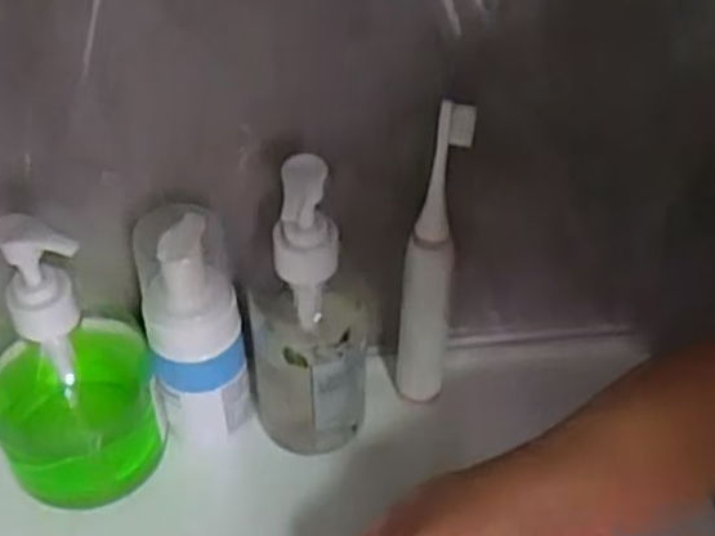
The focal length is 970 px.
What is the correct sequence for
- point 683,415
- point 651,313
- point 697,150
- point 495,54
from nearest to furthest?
point 683,415 → point 495,54 → point 697,150 → point 651,313

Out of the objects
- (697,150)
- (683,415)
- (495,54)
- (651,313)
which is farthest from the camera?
(651,313)

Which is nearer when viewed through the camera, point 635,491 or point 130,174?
point 635,491

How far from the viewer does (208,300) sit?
1.501 ft

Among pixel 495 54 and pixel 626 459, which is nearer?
pixel 626 459

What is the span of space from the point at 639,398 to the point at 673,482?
0.035m

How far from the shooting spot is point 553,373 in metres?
0.577

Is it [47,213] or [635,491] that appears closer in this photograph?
[635,491]

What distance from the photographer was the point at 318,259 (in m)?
0.440

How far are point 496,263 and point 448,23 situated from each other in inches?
6.00

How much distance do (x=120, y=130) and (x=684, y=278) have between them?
32.1 cm

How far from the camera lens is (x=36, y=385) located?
50.9cm

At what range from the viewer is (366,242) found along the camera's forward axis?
1.691ft

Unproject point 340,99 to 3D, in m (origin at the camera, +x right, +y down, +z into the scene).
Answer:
(-0.008, -0.078, 0.452)

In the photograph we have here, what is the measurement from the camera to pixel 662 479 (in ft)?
1.270

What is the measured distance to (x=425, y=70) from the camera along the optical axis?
0.446m

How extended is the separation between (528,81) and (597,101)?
1.52 inches

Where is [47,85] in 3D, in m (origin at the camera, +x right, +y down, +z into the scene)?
(-0.137, -0.080, 0.425)

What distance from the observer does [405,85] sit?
0.451m

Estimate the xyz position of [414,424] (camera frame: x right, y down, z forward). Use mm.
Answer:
(32, 87, 541)

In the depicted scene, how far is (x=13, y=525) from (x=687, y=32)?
408 millimetres

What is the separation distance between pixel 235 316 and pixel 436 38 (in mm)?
164

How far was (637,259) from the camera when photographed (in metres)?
0.540
